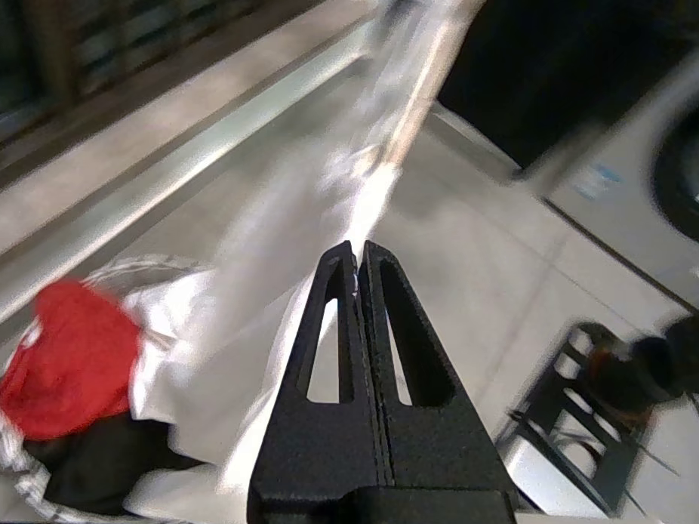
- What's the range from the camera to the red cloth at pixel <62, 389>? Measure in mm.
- It's about 613 mm away.
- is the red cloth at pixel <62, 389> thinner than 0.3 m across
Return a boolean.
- true
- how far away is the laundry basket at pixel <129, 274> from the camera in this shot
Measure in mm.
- 723 mm, roughly.
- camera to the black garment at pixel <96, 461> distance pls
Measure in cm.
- That's 61.4 cm.
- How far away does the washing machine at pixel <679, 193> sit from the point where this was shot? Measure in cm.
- About 119.3 cm from the camera.
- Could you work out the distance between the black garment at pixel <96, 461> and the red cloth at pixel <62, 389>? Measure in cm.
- Estimated: 10.0 cm.
